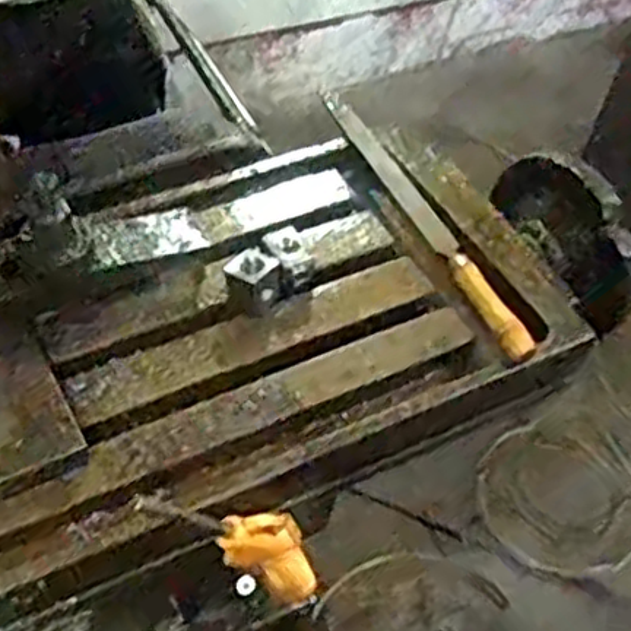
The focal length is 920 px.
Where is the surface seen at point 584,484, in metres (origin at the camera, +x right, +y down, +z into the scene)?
(0.424, 0.266, 1.477)

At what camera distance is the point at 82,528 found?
0.497 metres

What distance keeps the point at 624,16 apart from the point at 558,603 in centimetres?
156.1

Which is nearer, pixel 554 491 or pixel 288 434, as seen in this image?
pixel 288 434

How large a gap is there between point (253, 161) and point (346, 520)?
868mm

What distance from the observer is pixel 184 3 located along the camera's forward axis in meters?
1.825

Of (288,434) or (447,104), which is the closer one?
(288,434)

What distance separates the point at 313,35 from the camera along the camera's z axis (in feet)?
6.780

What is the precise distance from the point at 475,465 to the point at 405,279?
3.108 feet

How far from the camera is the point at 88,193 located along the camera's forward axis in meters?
0.642

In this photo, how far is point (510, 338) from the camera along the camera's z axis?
588 millimetres

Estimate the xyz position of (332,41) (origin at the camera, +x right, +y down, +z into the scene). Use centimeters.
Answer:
(3.8, -62.9, 211.0)

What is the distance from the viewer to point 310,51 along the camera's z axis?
2.101 m

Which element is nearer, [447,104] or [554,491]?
[554,491]

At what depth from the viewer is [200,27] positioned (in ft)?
6.184

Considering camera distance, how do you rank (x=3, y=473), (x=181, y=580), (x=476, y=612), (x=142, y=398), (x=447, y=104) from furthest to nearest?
1. (x=447, y=104)
2. (x=476, y=612)
3. (x=181, y=580)
4. (x=142, y=398)
5. (x=3, y=473)

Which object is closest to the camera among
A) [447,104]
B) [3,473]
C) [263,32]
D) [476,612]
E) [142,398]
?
[3,473]

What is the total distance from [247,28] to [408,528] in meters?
1.102

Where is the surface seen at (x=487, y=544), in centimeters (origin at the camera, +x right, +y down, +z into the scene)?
(26.8, 35.8, 145.5)

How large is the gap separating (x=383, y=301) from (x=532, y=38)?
1915mm

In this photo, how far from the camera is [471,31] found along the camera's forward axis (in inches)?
87.97

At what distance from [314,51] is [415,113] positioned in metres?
0.355

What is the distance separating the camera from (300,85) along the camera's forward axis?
6.851ft
